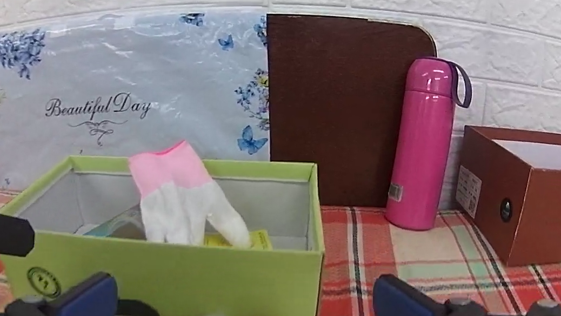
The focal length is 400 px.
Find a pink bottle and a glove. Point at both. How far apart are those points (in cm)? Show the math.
Pink bottle: at (432, 80), depth ≈ 40.6 cm
Glove: at (180, 197), depth ≈ 37.1 cm
Offset across the image ≈ 29.8 cm
Depth offset = 40.6 - 37.1 = 3.5 cm
Straight-line distance = √(offset across the image² + depth offset²) = √(29.8² + 3.5²) = 30.0 cm
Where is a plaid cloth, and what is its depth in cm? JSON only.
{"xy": [462, 268], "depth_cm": 36.0}
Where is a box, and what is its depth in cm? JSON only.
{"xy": [546, 197], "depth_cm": 31.5}
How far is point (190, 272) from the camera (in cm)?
28.1
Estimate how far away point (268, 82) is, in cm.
48.9
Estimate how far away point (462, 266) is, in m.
0.362
